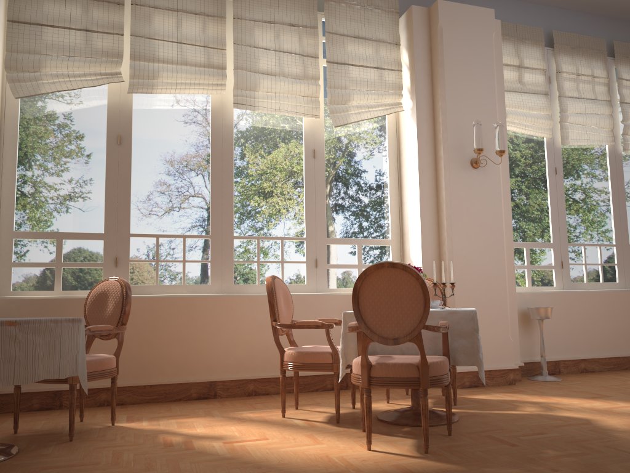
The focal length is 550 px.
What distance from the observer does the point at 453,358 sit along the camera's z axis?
10.0ft

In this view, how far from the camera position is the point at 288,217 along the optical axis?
15.8 ft

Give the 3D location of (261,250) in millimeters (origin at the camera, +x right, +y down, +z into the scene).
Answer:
(-459, 67, 4704)

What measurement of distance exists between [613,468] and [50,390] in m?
3.56

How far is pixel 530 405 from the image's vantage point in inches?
149

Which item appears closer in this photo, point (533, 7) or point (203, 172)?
point (203, 172)

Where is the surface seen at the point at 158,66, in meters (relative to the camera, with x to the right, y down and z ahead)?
(-1.26, -1.42, 4.40)

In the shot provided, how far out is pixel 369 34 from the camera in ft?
16.6

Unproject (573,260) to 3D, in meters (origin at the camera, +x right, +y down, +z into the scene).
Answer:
(2.72, 0.18, 5.73)

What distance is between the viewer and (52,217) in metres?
4.22

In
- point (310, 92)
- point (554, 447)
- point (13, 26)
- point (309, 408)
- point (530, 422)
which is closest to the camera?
point (554, 447)

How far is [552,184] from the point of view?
574 cm

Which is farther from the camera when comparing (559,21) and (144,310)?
(559,21)

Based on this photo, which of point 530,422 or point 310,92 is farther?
point 310,92

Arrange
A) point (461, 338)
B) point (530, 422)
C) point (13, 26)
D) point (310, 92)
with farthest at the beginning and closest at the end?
point (310, 92) → point (13, 26) → point (530, 422) → point (461, 338)

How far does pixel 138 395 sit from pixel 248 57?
2.88 m

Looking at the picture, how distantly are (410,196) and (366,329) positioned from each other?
2.52 metres

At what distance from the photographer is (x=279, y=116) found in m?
4.89

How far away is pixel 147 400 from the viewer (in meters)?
4.14

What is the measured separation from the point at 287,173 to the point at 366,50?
137 cm

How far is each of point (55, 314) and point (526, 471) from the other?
10.9 feet

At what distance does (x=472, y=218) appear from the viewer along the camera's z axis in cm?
480

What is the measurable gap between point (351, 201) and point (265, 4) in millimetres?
1891
